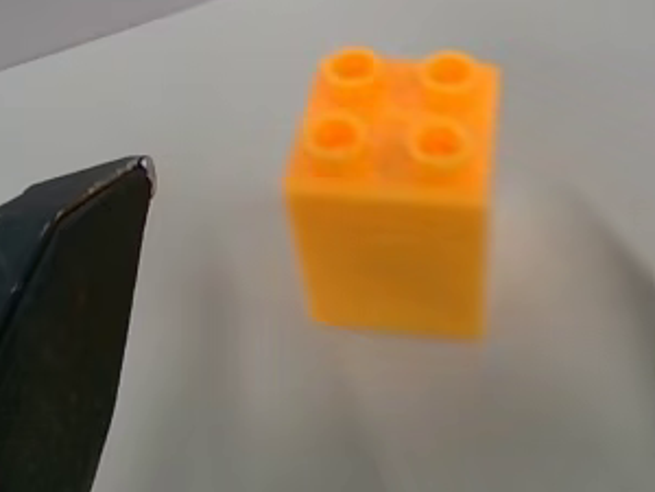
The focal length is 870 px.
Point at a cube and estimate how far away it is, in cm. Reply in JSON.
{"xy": [396, 193], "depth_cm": 12.7}
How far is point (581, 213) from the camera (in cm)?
16.2
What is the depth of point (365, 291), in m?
0.142
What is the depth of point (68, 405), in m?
0.075
